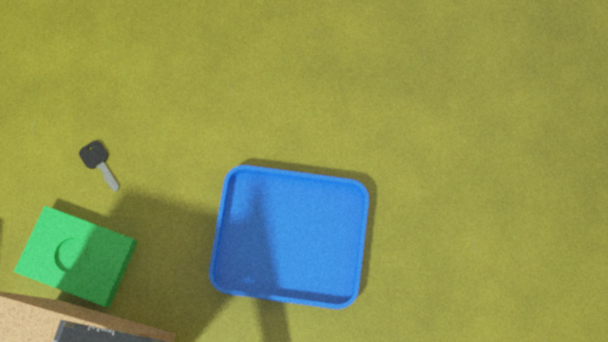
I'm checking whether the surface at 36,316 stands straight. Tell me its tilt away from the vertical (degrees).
90
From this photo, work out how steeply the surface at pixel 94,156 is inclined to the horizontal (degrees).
0
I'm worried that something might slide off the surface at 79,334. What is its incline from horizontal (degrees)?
58
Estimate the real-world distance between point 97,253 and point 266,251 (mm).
144
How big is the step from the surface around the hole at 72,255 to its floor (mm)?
6
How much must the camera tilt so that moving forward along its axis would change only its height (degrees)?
14
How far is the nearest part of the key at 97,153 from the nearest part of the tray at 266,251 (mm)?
94
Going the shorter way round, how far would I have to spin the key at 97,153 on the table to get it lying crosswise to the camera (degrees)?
56
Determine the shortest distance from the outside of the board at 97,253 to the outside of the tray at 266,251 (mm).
68
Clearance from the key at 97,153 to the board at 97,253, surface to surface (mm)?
33
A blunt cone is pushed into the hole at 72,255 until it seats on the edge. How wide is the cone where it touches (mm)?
30
